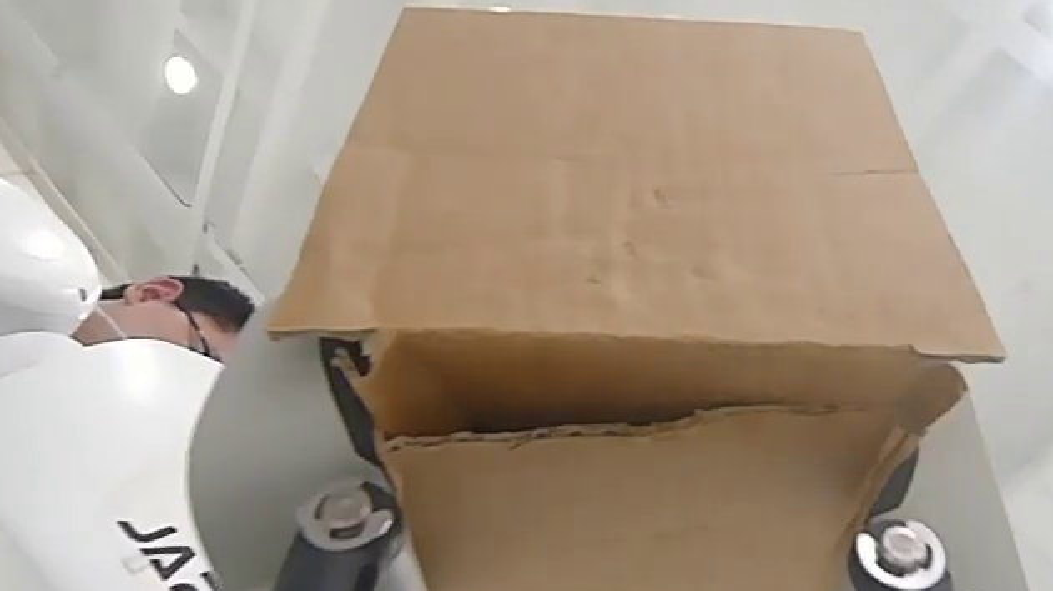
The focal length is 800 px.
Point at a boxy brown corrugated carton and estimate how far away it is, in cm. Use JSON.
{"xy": [658, 286], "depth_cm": 9.8}
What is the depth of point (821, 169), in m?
0.115
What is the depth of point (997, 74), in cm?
266.9
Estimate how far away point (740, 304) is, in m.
0.097
